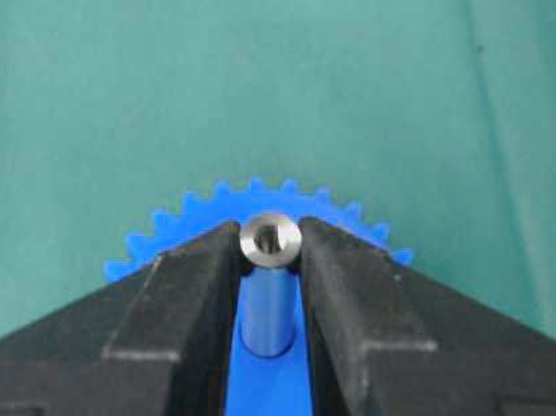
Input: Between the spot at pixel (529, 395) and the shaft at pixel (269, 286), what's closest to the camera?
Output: The spot at pixel (529, 395)
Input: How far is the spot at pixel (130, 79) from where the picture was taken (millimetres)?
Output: ~247 mm
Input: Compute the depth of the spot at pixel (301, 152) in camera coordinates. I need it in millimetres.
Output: ~243 mm
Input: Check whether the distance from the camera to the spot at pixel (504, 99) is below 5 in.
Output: No
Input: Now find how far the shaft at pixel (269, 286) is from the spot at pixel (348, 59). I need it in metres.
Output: ~0.108 m
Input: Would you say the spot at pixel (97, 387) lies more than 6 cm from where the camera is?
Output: Yes
